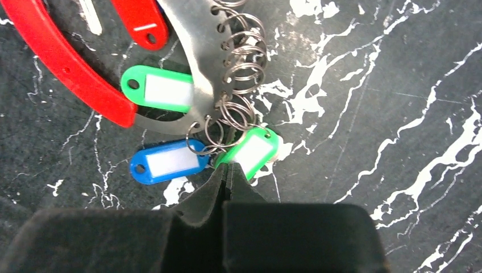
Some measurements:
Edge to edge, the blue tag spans 2 centimetres.
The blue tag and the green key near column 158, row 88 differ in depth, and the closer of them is the green key.
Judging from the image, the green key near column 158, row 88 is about 4 centimetres long.
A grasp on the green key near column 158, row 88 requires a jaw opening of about 2 centimetres.
